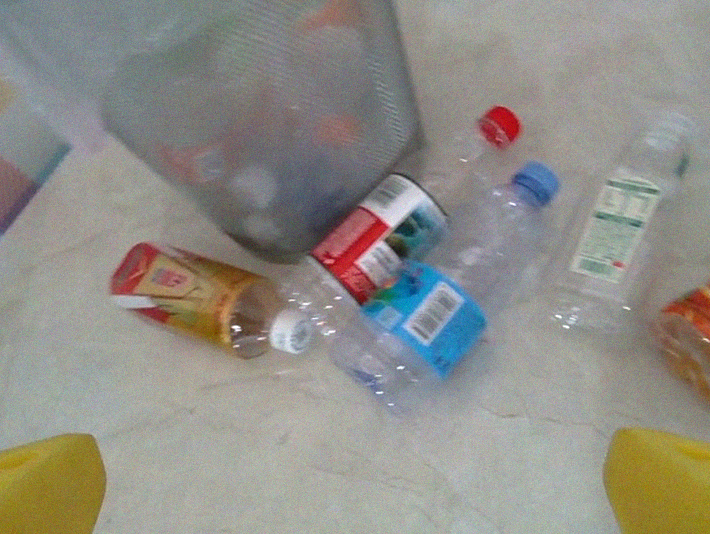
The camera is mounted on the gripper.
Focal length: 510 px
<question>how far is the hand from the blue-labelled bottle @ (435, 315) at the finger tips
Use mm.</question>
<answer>~219 mm</answer>
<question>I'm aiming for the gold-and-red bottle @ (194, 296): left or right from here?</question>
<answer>left</answer>
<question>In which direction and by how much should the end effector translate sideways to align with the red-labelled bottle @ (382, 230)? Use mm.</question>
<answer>right by 25 mm</answer>
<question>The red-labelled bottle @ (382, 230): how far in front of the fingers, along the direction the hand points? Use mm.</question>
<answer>~265 mm</answer>
